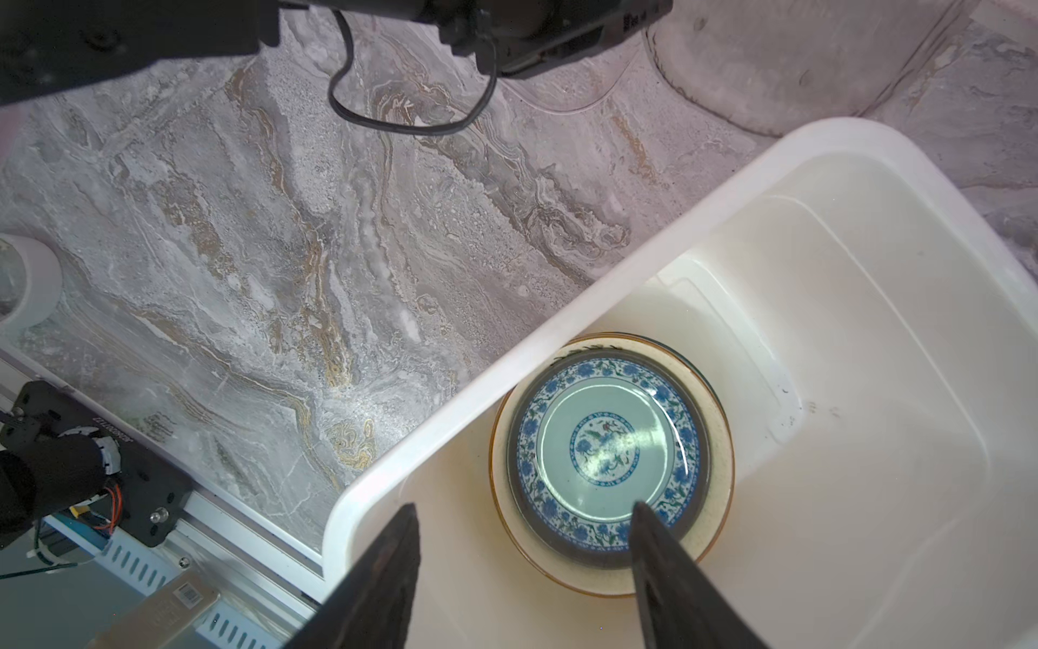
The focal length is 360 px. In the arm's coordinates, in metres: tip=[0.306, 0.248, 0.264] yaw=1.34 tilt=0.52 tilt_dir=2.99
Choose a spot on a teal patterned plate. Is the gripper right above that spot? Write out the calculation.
Teal patterned plate: at (606, 450)
Where the gripper would land: (531, 403)
Error right in the image ~ 0.059 m
Error up in the image ~ -0.034 m
Image right, in the arm's axes = (cos(yaw), sin(yaw)) = (cos(1.34), sin(1.34)) = (0.229, 0.973)
Image up, in the arm's axes = (-sin(yaw), cos(yaw)) = (-0.973, 0.229)
Move = error right * image right + error up * image up = 0.059 * (0.229, 0.973) + (-0.034) * (-0.973, 0.229) = (0.047, 0.050) m
Goal = tip + move = (0.306, 0.248) + (0.047, 0.050) = (0.353, 0.298) m
Length of the move = sqrt(0.047**2 + 0.050**2) = 0.069 m
Lined up (within 0.02 m)? 0.069 >= 0.02, so no
